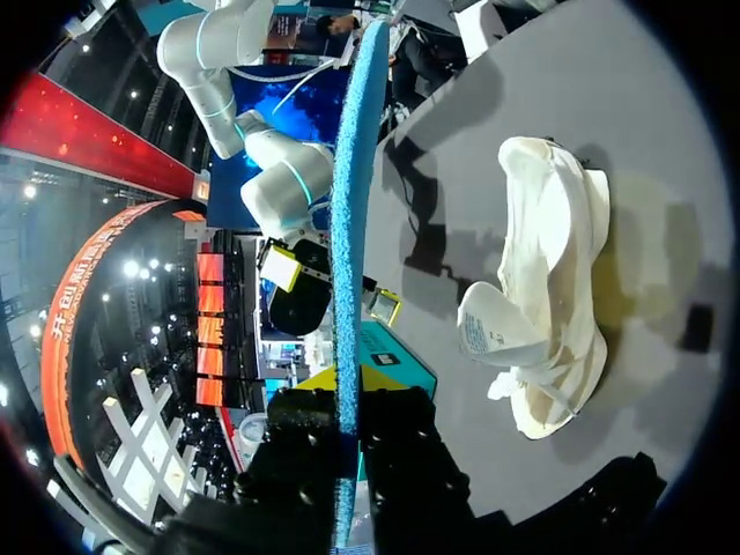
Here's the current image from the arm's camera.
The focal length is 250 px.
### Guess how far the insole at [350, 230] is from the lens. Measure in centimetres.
6.5 centimetres

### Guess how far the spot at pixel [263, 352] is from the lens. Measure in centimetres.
585.3 centimetres

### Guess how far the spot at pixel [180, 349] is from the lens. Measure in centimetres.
522.9 centimetres

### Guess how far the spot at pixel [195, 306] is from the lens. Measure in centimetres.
564.6 centimetres

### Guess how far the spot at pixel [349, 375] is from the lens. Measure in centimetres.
7.0 centimetres

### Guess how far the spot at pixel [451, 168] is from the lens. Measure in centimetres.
40.1 centimetres

